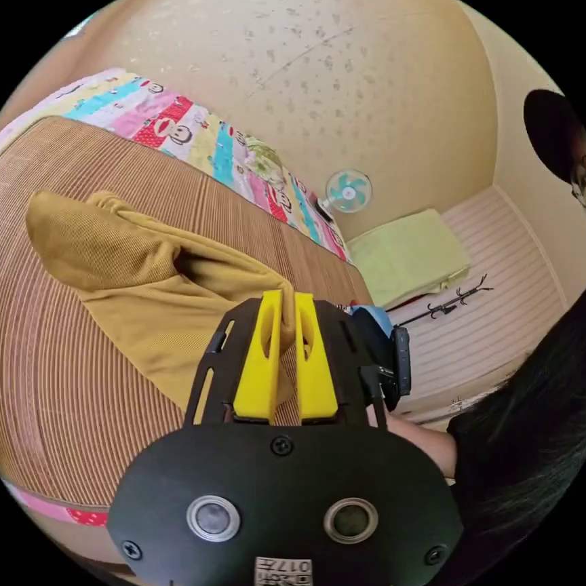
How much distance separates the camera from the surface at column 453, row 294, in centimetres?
~189.6 cm
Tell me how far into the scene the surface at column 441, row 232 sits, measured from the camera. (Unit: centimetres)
~187.9 cm
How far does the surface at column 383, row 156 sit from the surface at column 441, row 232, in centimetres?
~126.6 cm
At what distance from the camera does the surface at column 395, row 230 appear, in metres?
~2.138 m
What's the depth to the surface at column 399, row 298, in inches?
~79.0 in
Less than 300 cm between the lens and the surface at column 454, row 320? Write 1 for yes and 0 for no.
1
